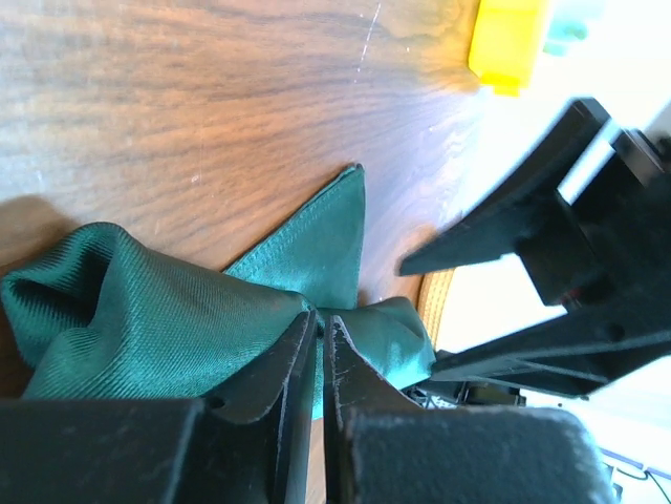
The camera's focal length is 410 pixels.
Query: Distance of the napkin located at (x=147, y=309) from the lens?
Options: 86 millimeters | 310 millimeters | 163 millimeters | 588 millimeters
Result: 86 millimeters
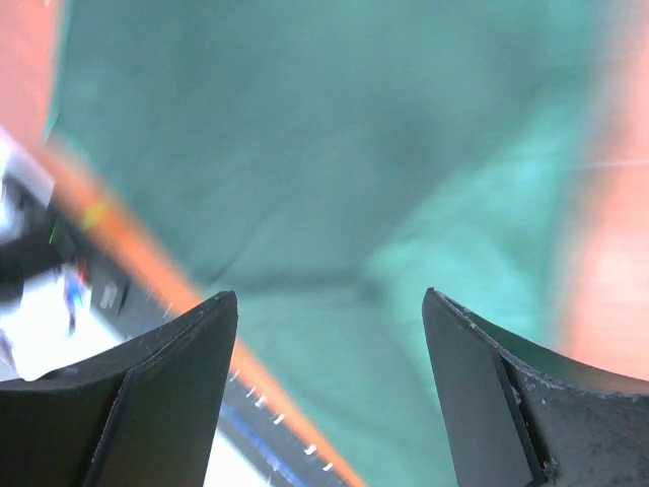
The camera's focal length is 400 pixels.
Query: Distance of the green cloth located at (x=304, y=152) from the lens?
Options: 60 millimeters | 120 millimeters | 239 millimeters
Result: 239 millimeters
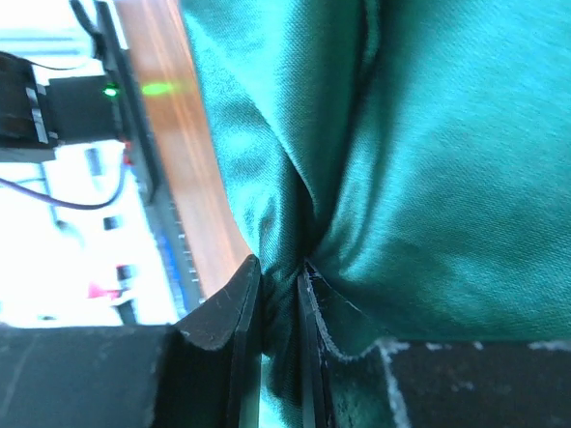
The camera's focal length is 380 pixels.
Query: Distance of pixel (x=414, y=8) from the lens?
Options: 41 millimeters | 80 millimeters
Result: 80 millimeters
